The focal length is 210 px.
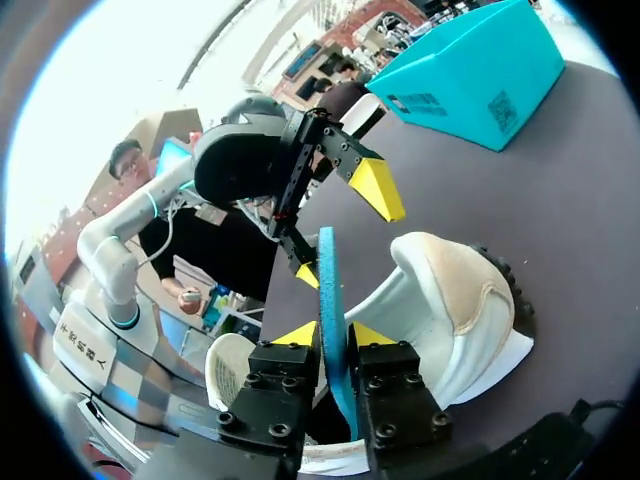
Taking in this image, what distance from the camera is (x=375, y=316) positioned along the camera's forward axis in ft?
0.44

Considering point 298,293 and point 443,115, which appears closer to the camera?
point 443,115

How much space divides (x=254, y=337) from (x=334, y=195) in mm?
2046

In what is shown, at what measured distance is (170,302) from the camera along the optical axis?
1.97 meters

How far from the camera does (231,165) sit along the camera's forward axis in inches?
5.73

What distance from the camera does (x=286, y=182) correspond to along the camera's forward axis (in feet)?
0.59

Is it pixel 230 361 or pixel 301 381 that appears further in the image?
pixel 230 361

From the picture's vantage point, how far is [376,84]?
13.30 inches

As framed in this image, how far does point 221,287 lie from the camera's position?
1924 millimetres

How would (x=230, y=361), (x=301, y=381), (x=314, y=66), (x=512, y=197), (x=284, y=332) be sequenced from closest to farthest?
(x=301, y=381) < (x=230, y=361) < (x=512, y=197) < (x=284, y=332) < (x=314, y=66)

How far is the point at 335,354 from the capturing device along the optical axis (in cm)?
8.4

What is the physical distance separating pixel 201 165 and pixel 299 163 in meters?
0.08

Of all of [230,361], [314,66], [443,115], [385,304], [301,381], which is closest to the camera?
[301,381]

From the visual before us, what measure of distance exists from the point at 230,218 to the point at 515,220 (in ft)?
3.03

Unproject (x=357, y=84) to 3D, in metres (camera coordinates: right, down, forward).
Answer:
(0.193, -1.387, 1.415)

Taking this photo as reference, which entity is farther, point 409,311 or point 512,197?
point 512,197

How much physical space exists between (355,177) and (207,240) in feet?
2.77

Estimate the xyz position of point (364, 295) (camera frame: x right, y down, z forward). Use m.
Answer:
(0.040, 0.067, 0.277)

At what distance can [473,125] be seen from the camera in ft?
0.62

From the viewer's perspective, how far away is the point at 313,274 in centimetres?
18.2

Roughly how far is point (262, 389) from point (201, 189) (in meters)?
0.15

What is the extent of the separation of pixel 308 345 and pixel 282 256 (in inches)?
25.94

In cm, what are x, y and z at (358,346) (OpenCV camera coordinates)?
(1.0, 4.4, 8.4)
